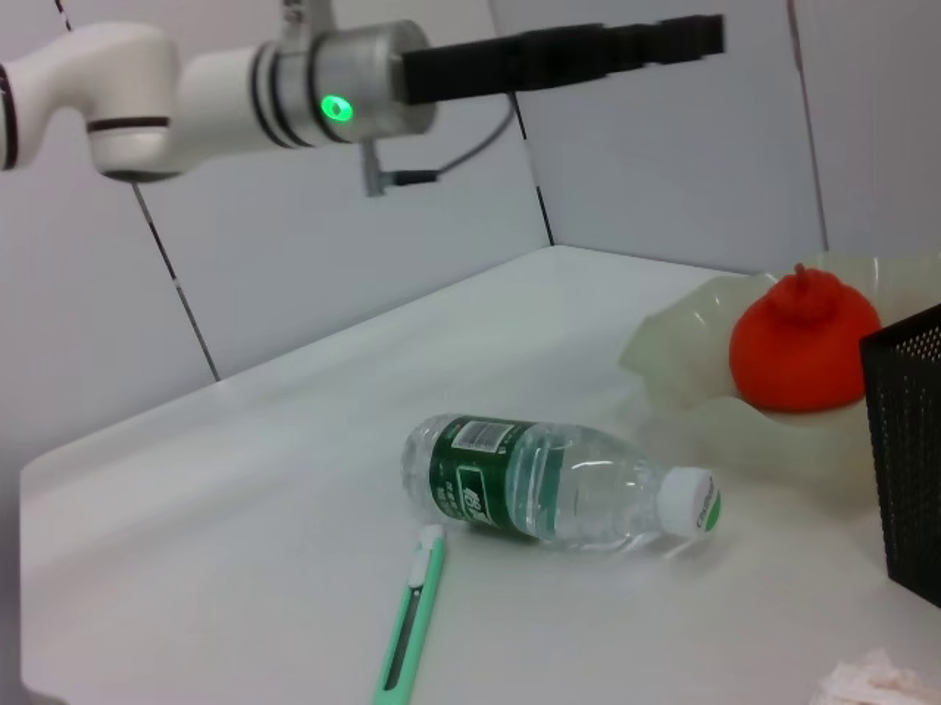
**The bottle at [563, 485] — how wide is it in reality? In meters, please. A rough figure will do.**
Around 0.06 meters.

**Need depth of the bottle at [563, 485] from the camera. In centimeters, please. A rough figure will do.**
Around 44 centimeters.

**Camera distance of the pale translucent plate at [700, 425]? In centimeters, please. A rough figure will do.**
Around 48 centimeters.

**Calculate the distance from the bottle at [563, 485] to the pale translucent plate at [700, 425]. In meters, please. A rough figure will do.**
Around 0.09 meters.

